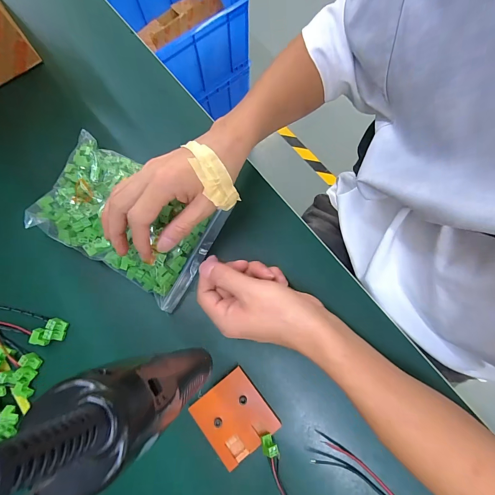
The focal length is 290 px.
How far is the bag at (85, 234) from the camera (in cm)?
36.1
